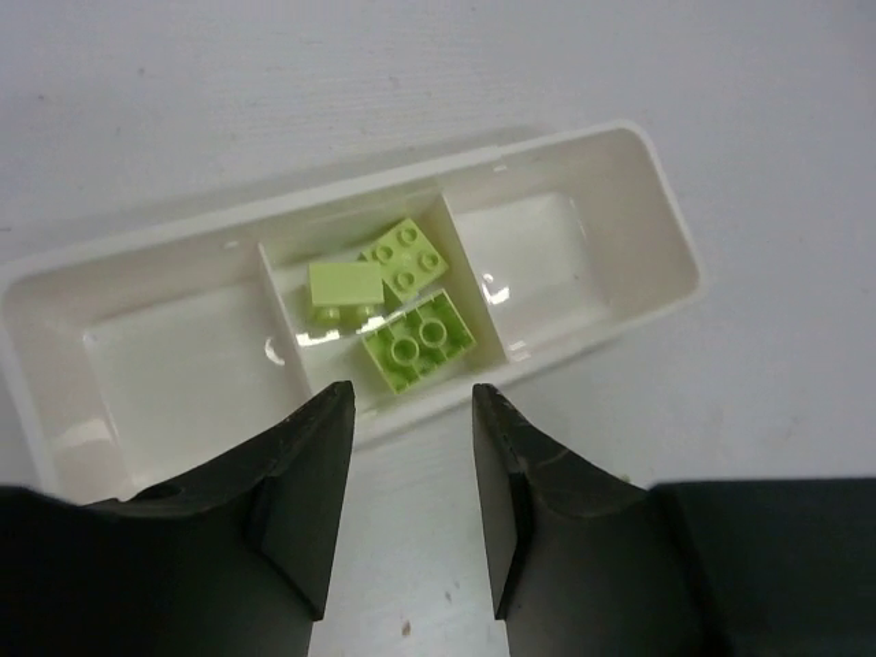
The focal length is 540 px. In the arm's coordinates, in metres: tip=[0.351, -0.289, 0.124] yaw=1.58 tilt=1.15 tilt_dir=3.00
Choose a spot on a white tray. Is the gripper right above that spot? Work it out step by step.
White tray: at (156, 345)
Going straight down, the gripper lands at: (380, 412)
Offset right in the picture ≈ -0.089 m
Offset up in the picture ≈ 0.032 m
Picture right, in the arm's axes = (cos(yaw), sin(yaw)) = (cos(1.58), sin(1.58)) = (-0.009, 1.000)
Picture up, in the arm's axes = (-sin(yaw), cos(yaw)) = (-1.000, -0.009)
Move = offset right * picture right + offset up * picture up = -0.089 * (-0.009, 1.000) + 0.032 * (-1.000, -0.009) = (-0.031, -0.089) m
New position = tip + move = (0.351, -0.289) + (-0.031, -0.089) = (0.320, -0.378) m
Distance to move = sqrt((-0.031)^2 + (-0.089)^2) = 0.094 m
Lined up (within 0.02 m)? 0.094 >= 0.02, so no
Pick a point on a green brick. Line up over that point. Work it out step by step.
Green brick: at (430, 336)
Going straight down, the gripper lands at: (380, 412)
Offset right in the picture ≈ 0.030 m
Offset up in the picture ≈ 0.040 m
Picture right, in the arm's axes = (cos(yaw), sin(yaw)) = (cos(1.58), sin(1.58)) = (-0.009, 1.000)
Picture up, in the arm's axes = (-sin(yaw), cos(yaw)) = (-1.000, -0.009)
Move = offset right * picture right + offset up * picture up = 0.030 * (-0.009, 1.000) + 0.040 * (-1.000, -0.009) = (-0.040, 0.030) m
New position = tip + move = (0.351, -0.289) + (-0.040, 0.030) = (0.311, -0.259) m
Distance to move = sqrt((-0.040)^2 + 0.030^2) = 0.050 m
Lined up before the move (within 0.02 m)? 0.050 >= 0.02, so no
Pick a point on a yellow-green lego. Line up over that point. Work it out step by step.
Yellow-green lego: at (345, 290)
Going straight down, the gripper lands at: (380, 412)
Offset right in the picture ≈ -0.012 m
Offset up in the picture ≈ 0.053 m
Picture right, in the arm's axes = (cos(yaw), sin(yaw)) = (cos(1.58), sin(1.58)) = (-0.009, 1.000)
Picture up, in the arm's axes = (-sin(yaw), cos(yaw)) = (-1.000, -0.009)
Move = offset right * picture right + offset up * picture up = -0.012 * (-0.009, 1.000) + 0.053 * (-1.000, -0.009) = (-0.053, -0.012) m
New position = tip + move = (0.351, -0.289) + (-0.053, -0.012) = (0.298, -0.301) m
Distance to move = sqrt((-0.053)^2 + (-0.012)^2) = 0.054 m
Lined up before the move (within 0.02 m)? 0.054 >= 0.02, so no
